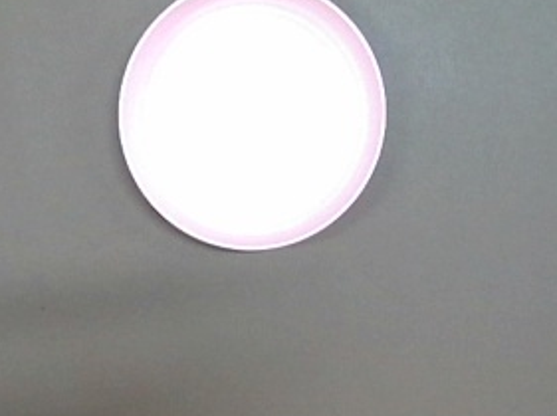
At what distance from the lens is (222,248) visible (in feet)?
1.983

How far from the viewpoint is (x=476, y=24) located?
606mm

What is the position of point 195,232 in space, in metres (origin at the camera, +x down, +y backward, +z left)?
(0.020, -0.583, 0.064)

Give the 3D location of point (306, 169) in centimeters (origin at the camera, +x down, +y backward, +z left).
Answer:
(-2.7, -59.2, -2.0)

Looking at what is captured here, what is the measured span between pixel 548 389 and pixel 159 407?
317 millimetres

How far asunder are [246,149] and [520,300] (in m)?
0.248

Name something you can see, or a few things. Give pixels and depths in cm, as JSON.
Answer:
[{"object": "pink plate", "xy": [250, 109], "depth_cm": 58.8}]

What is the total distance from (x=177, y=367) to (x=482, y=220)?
0.878 ft

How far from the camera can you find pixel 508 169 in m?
0.614

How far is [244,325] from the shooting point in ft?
1.999

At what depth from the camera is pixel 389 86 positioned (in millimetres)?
605

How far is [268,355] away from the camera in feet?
2.008

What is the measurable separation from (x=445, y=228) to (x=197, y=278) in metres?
0.198

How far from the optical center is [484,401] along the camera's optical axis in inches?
24.61

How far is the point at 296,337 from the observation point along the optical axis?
24.11 inches
